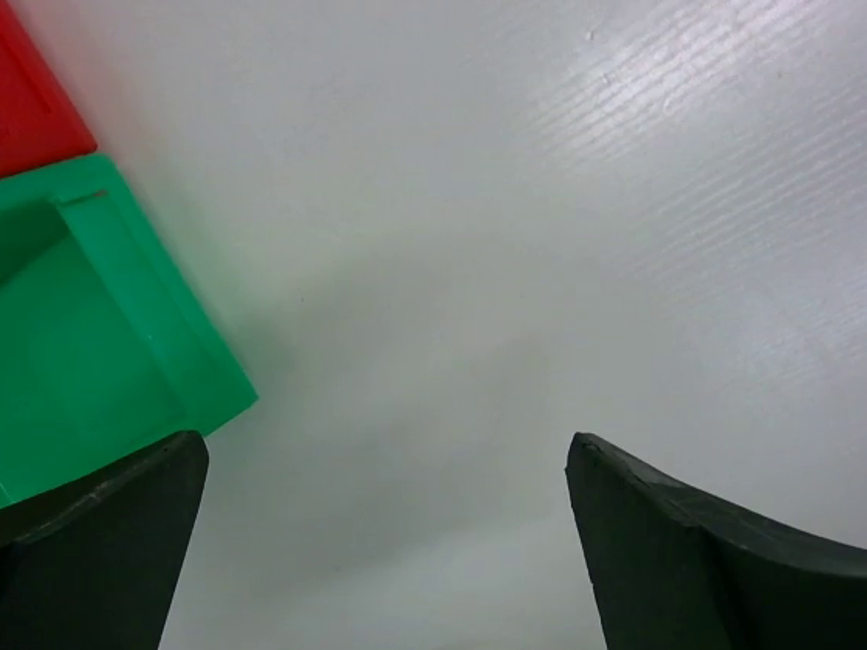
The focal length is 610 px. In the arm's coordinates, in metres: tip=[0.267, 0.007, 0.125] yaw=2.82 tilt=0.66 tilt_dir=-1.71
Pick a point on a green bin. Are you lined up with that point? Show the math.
Green bin: pixel (47, 355)
Spot straight below the gripper: (434, 347)
Gap right in the image ≈ -0.194 m
Gap up in the image ≈ -0.009 m
Image right, in the arm's axes = (cos(yaw), sin(yaw)) = (cos(2.82), sin(2.82)) = (-0.949, 0.316)
Image up, in the arm's axes = (-sin(yaw), cos(yaw)) = (-0.316, -0.949)
Move = gap right × image right + gap up × image up = -0.194 × (-0.949, 0.316) + (-0.009) × (-0.316, -0.949) = (0.187, -0.053) m
Goal = tip + move = (0.267, 0.007) + (0.187, -0.053) = (0.454, -0.046) m
Distance to move = √(0.187² + (-0.053)²) = 0.194 m
Lined up (within 0.02 m)? 0.194 ≥ 0.02, so no
